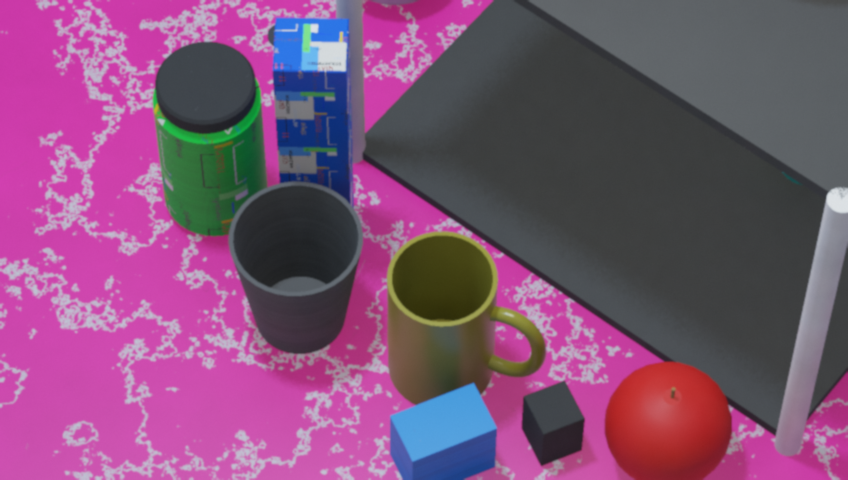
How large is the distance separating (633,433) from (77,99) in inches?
18.77

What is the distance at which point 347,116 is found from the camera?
1.939m

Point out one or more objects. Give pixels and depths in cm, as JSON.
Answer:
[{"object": "block", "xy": [552, 423], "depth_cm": 196.4}]

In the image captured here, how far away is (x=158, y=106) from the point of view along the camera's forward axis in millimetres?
1990

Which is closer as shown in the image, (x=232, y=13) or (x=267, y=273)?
(x=267, y=273)

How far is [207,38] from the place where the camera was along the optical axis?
2.173 metres

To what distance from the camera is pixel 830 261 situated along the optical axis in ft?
5.892

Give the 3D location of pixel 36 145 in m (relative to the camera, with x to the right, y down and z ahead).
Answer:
(-0.265, -0.065, 2.125)

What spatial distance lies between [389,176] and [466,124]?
0.065 m

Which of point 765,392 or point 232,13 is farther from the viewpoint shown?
point 232,13

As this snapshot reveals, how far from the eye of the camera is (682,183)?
2.100 m

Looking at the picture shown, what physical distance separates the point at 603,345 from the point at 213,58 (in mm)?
319

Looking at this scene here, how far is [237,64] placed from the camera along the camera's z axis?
1993 mm

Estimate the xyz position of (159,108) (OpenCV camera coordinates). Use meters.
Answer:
(-0.170, -0.084, 1.990)

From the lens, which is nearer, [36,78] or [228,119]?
[228,119]

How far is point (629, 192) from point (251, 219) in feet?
0.883

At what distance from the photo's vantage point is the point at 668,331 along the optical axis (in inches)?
80.29

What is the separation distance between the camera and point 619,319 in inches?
80.47
